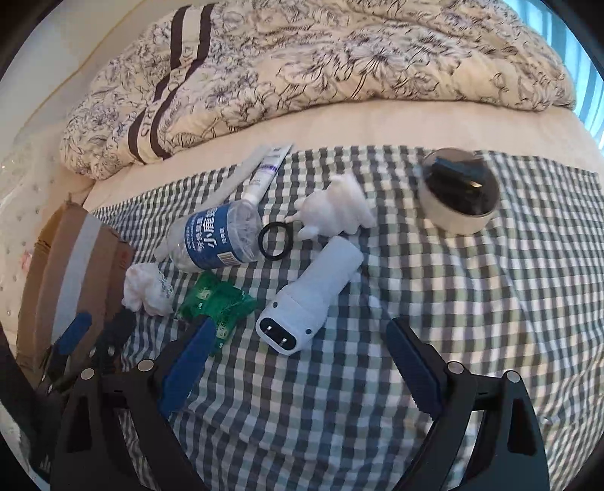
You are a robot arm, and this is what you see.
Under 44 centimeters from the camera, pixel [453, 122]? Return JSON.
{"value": true}
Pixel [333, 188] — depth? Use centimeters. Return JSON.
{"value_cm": 19.0}
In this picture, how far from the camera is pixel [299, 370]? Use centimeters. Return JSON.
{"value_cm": 17.3}
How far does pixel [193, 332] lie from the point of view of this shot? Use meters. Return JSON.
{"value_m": 0.089}
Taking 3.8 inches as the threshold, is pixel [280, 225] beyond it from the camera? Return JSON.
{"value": true}
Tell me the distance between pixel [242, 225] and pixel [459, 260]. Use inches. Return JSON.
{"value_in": 7.6}
